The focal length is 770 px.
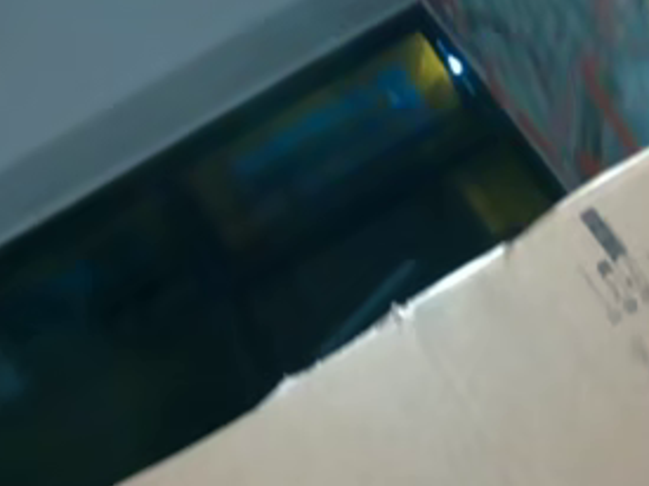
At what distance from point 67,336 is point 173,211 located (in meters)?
0.62

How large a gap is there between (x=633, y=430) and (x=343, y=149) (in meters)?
2.25

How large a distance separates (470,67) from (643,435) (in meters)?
2.38

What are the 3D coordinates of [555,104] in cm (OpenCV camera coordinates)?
(73.2, -43.2, 244.5)

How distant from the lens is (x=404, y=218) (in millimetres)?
2825

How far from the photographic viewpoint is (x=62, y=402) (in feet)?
9.09

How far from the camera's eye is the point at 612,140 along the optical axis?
2.18 meters

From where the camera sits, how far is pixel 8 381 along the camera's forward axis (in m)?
2.84

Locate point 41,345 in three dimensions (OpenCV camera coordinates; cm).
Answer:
(-105.8, 38.7, 286.9)

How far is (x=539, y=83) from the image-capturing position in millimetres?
2492

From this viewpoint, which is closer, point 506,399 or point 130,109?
point 506,399

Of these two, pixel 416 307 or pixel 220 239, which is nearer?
pixel 416 307

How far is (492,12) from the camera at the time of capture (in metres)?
2.60

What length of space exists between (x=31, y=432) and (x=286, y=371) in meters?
0.96

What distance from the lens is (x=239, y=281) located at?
283.3 cm

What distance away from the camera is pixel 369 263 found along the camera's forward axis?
2.78 m

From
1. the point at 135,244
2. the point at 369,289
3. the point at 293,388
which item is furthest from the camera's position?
the point at 135,244

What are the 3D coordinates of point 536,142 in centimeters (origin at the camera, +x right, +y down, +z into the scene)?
(75.3, -35.1, 273.0)

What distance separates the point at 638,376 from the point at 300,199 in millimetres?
2166

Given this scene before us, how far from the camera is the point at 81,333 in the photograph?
2.86 metres

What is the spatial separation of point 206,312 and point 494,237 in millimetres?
1077

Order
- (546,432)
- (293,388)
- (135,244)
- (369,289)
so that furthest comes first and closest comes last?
(135,244)
(369,289)
(293,388)
(546,432)

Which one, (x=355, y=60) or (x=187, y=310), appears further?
(x=355, y=60)
